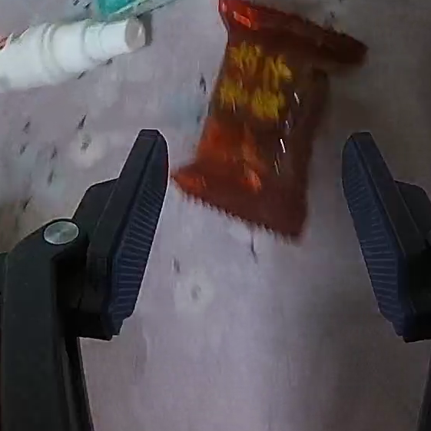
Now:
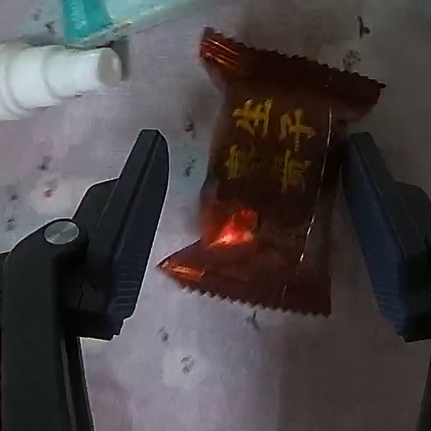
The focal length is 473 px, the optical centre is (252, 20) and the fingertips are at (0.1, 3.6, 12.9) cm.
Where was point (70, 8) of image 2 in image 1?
out of view
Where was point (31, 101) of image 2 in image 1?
[72, 66]
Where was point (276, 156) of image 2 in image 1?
[257, 87]
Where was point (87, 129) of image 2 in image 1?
[116, 91]
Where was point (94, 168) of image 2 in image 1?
[121, 124]
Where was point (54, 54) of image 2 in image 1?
[90, 26]
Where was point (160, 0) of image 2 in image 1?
out of view
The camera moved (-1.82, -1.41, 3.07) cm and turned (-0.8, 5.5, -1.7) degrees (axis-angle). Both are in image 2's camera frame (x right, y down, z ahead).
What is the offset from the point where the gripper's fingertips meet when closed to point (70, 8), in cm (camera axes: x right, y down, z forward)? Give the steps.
In image 1: out of view, so can't triangulate
Estimated depth ~ 16.0 cm
Right of the camera ~ -6.5 cm
Down from the camera ~ -0.4 cm
From the fingertips = (right, down, depth) - fingertips = (-6.5, -0.4, 16.0) - (0.1, 3.6, 12.9) = (-6.6, -4.0, 3.1) cm
Would the fingertips close on that exact spot? no
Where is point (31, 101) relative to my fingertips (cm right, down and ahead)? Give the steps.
In image 1: (72, 66)
Lens distortion: too large to triangulate
Estimated depth ~ 15.5 cm
Right of the camera ~ -7.9 cm
Down from the camera ~ 2.9 cm
From the fingertips = (right, down, depth) - fingertips = (-7.9, 2.9, 15.5) - (0.1, 3.6, 12.9) = (-8.0, -0.7, 2.6) cm
Would the fingertips close on that exact spot? no
